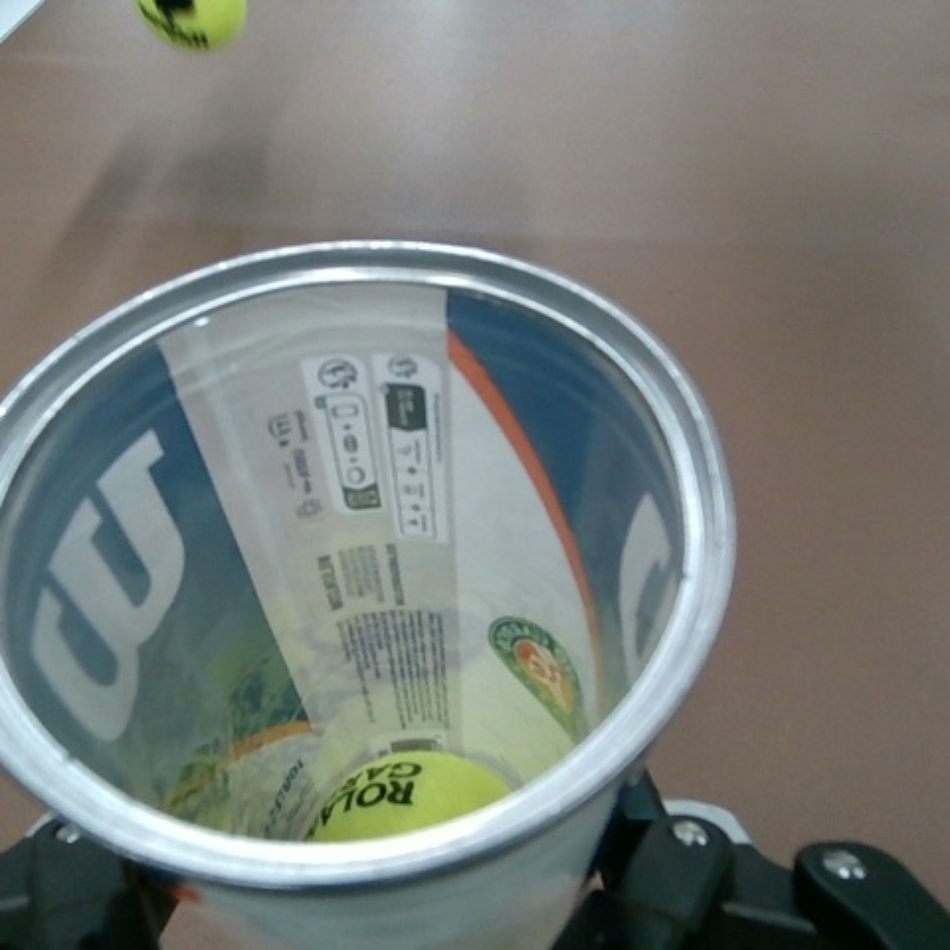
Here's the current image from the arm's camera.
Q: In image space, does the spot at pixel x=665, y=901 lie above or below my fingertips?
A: In the shot, the spot at pixel x=665, y=901 is below the fingertips.
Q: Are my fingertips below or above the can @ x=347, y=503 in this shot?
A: The fingertips appear below the can @ x=347, y=503 in the shot.
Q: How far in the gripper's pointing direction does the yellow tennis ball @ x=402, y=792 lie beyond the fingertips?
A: Depth-wise, along the approach, the yellow tennis ball @ x=402, y=792 lies in front of the fingers by 1.9 centimeters.
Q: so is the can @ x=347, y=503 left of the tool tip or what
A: yep
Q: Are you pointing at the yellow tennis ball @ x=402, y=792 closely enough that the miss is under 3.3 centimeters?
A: yep
